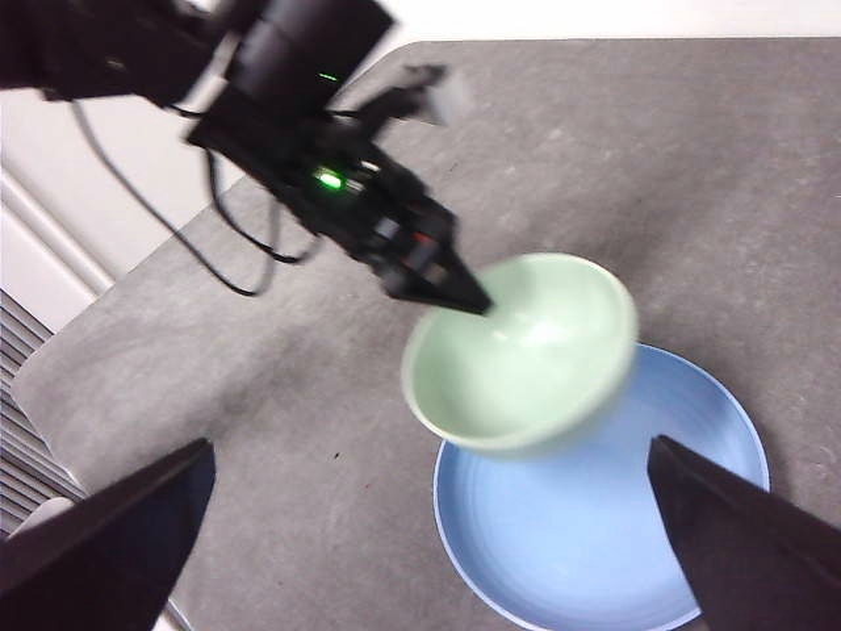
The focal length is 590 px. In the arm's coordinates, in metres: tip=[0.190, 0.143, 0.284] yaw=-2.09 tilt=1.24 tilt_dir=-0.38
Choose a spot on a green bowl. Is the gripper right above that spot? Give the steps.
Green bowl: pixel (503, 381)
Going straight down, the gripper lands: below the picture
Error right in the picture ~ -0.022 m
Error up in the picture ~ 0.182 m
Picture right, in the arm's axes = (cos(yaw), sin(yaw)) = (cos(-2.09), sin(-2.09)) = (-0.496, -0.868)
Picture up, in the arm's axes = (-sin(yaw), cos(yaw)) = (0.868, -0.496)
Move = error right * picture right + error up * picture up = -0.022 * (-0.496, -0.868) + 0.182 * (0.868, -0.496) = (0.169, -0.071) m
New position = tip + move = (0.190, 0.143) + (0.169, -0.071) = (0.359, 0.072) m
Length of the move = sqrt(0.169**2 + (-0.071)**2) = 0.183 m
Lined up (within 0.02 m)? 0.183 >= 0.02, so no
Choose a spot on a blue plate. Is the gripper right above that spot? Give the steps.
Blue plate: pixel (556, 538)
Going straight down, the gripper lands: below the picture
Error right in the picture ~ -0.016 m
Error up in the picture ~ 0.106 m
Picture right, in the arm's axes = (cos(yaw), sin(yaw)) = (cos(-2.09), sin(-2.09)) = (-0.496, -0.868)
Picture up, in the arm's axes = (-sin(yaw), cos(yaw)) = (0.868, -0.496)
Move = error right * picture right + error up * picture up = -0.016 * (-0.496, -0.868) + 0.106 * (0.868, -0.496) = (0.100, -0.039) m
New position = tip + move = (0.190, 0.143) + (0.100, -0.039) = (0.290, 0.104) m
Length of the move = sqrt(0.100**2 + (-0.039)**2) = 0.107 m
Lined up (within 0.02 m)? 0.107 >= 0.02, so no
